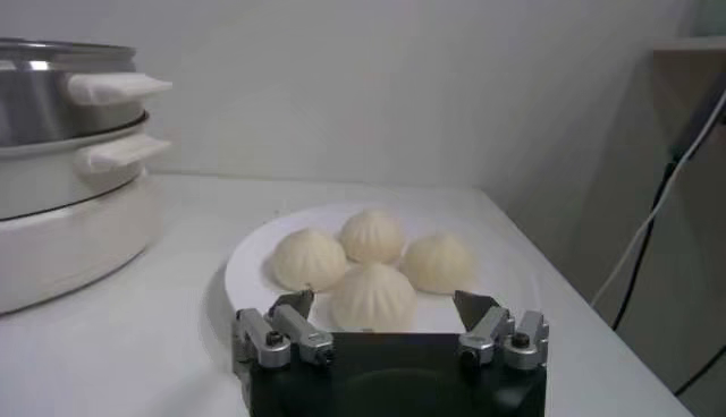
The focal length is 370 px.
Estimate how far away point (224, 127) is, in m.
0.660
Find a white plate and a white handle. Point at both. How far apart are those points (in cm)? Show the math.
White plate: at (505, 282), depth ≈ 39.0 cm
White handle: at (109, 88), depth ≈ 30.6 cm
Difference across the image ≈ 40.1 cm
Depth difference = 39.0 − 30.6 = 8.4 cm
Distance = √(difference across the image² + depth difference²) = √(40.1² + 8.4²) = 41.0 cm
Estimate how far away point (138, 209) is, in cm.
40.8
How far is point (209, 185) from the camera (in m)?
0.649
